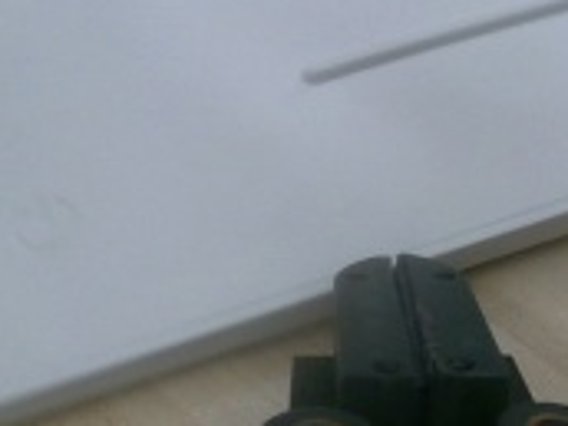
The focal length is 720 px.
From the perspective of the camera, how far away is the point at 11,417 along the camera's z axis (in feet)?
0.341

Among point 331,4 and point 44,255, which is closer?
point 44,255

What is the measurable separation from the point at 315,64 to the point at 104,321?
0.061 metres

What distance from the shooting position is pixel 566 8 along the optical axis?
13.7 cm

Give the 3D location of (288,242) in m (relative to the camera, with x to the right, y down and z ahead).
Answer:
(0.001, 0.004, 0.103)

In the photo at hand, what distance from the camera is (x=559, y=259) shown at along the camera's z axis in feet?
0.392

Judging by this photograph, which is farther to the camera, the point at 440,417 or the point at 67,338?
the point at 67,338

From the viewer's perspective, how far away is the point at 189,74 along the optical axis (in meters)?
0.132

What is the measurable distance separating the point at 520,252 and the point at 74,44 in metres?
0.090

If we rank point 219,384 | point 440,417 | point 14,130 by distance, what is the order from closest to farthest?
point 440,417 → point 219,384 → point 14,130

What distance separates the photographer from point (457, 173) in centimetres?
10.9

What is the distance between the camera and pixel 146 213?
109mm

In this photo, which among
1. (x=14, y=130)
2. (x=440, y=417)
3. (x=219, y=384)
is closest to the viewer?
(x=440, y=417)

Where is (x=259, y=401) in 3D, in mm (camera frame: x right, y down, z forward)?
(-3, 25, 93)

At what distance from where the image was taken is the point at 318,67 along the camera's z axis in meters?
0.130

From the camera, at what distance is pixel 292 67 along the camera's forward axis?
0.131 meters

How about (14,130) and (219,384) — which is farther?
(14,130)

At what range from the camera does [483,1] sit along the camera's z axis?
0.455 ft

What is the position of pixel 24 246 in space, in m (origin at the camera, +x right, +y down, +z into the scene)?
(-0.037, 0.005, 0.107)

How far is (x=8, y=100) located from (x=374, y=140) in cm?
6.5
